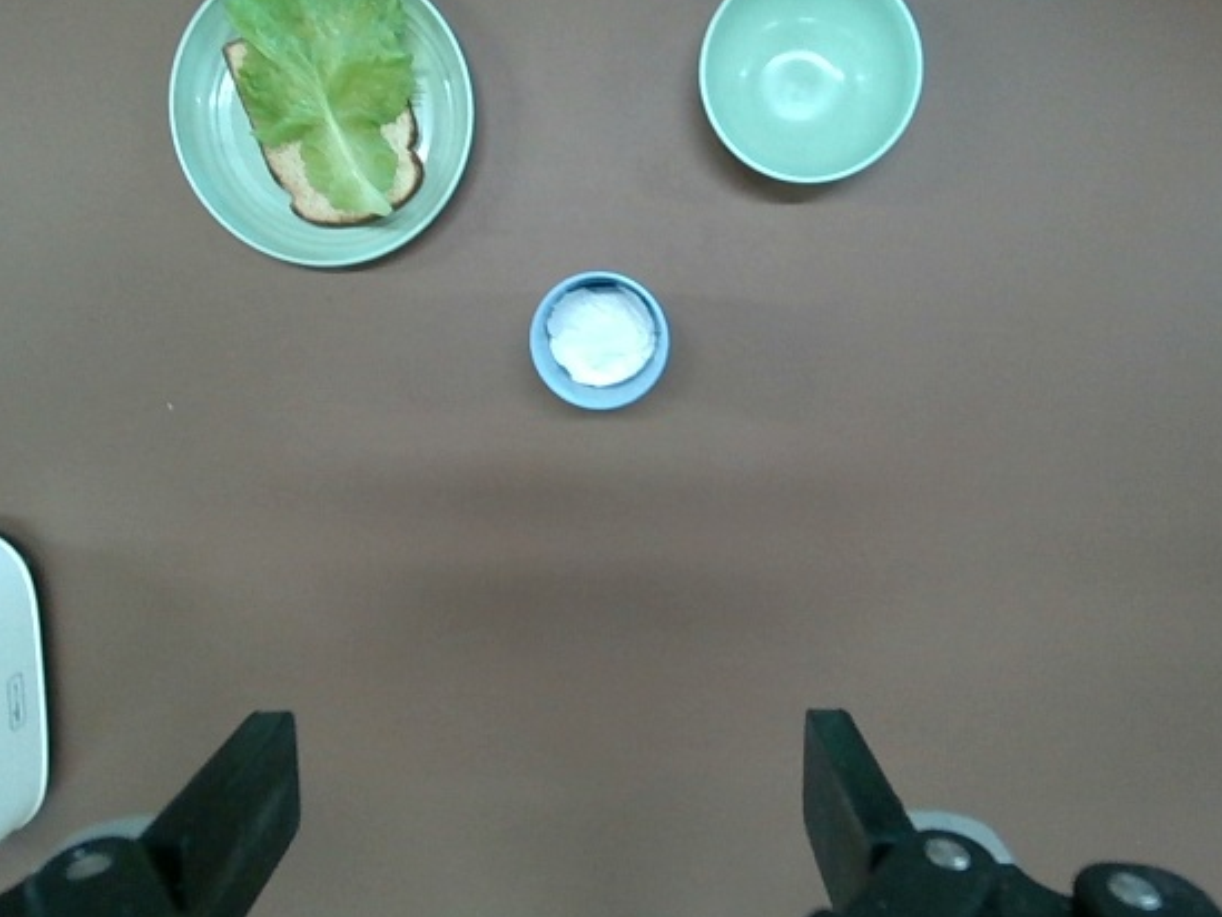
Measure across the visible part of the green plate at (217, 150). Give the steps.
True span ≈ 19.9 cm
Edge pixels: (170, 109), (472, 109)
Span in pixels = 472 − 170 = 302 px
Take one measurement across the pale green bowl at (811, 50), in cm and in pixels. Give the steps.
True span ≈ 13.6 cm
Edge pixels: (700, 70), (922, 70)
Span in pixels = 922 − 700 = 222 px
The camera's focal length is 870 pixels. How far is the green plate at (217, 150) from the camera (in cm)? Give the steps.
Distance from the camera = focal length × true span ÷ span in pixels = 870 × 19.9 ÷ 302 = 57.3 cm
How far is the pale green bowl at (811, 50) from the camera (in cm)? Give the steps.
Distance from the camera = focal length × true span ÷ span in pixels = 870 × 13.6 ÷ 222 = 53.3 cm
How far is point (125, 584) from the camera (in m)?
0.627
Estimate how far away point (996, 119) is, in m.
0.576
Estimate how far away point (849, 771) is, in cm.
12.6
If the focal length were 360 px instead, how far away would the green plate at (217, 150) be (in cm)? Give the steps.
Distance from the camera = focal length × true span ÷ span in pixels = 360 × 19.9 ÷ 302 = 23.7 cm
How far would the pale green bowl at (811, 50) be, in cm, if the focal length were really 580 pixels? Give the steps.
Distance from the camera = focal length × true span ÷ span in pixels = 580 × 13.6 ÷ 222 = 35.5 cm
